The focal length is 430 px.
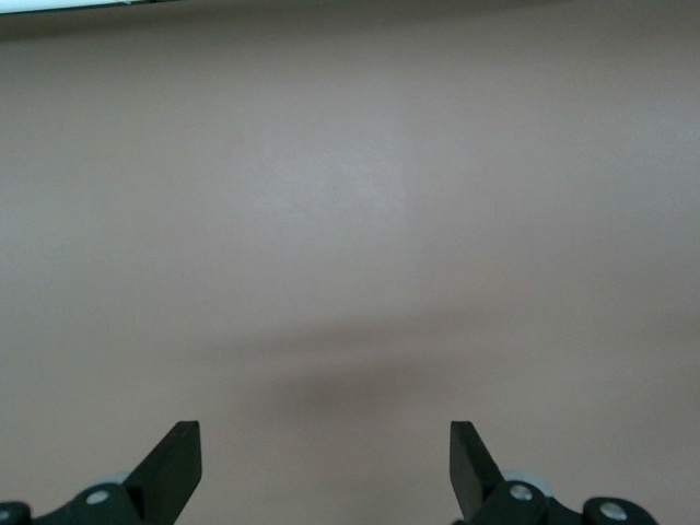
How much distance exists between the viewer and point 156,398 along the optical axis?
586mm

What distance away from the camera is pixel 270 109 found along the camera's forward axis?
564 millimetres

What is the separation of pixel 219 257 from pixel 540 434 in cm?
51.5

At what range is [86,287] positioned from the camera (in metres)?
0.574

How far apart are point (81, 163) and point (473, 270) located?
0.548 metres

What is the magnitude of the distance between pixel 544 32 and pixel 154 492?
0.660m

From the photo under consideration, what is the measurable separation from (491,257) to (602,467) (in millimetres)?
344

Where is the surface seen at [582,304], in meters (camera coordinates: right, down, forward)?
(0.321, 0.052, 0.590)

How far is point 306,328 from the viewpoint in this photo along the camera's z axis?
586 mm

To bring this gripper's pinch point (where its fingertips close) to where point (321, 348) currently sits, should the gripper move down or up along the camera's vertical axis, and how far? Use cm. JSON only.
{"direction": "down", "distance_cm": 5.0}

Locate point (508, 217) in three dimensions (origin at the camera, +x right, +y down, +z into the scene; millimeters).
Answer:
(212, -69, 579)

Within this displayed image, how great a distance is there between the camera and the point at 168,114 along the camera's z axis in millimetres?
561

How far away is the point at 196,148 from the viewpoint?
565 mm

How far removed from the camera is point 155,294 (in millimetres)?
577

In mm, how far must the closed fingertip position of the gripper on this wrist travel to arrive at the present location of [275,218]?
440

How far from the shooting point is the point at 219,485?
59.4 centimetres

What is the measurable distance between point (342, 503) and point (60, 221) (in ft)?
1.811

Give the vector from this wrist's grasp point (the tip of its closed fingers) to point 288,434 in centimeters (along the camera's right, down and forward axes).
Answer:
(-8.1, 17.3, 43.0)

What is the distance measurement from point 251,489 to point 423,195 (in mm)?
478

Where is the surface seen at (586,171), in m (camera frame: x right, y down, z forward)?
(0.320, -0.132, 0.576)

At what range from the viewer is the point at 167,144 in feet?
1.849

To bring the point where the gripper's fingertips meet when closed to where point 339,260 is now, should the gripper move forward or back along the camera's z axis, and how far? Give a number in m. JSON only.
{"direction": "forward", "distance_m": 0.416}
